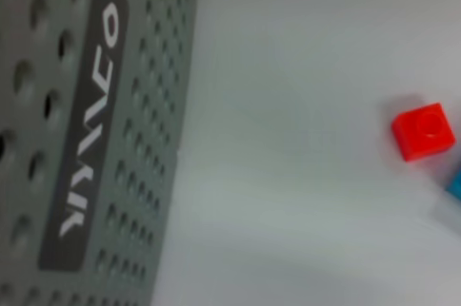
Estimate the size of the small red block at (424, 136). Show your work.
Actual span ≈ 1.6 cm
Endpoints: (415, 110), (430, 154)
Span in the image = √((430 − 415)² + (154 − 110)²) = 46 px
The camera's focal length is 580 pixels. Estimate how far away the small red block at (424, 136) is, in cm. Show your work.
Depth = focal length × actual span / span in the image = 580 × 1.6 / 46 = 20.2 cm
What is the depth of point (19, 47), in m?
0.079
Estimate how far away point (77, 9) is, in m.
0.096
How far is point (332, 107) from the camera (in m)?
0.212
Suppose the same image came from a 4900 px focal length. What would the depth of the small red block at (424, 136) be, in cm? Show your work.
Depth = focal length × actual span / span in the image = 4900 × 1.6 / 46 = 170.4 cm
